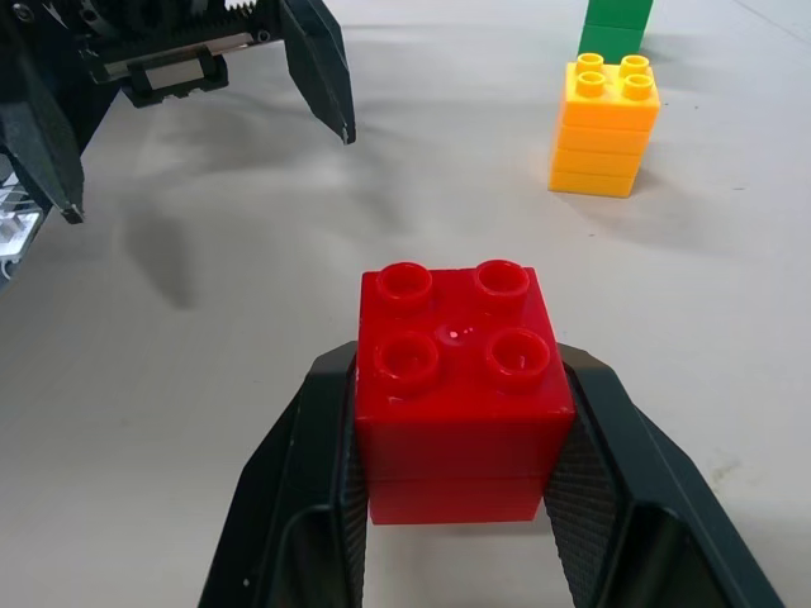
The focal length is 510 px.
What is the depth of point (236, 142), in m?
0.216
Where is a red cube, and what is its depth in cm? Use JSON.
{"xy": [463, 398], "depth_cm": 6.8}
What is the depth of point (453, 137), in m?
0.214
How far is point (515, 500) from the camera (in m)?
0.083
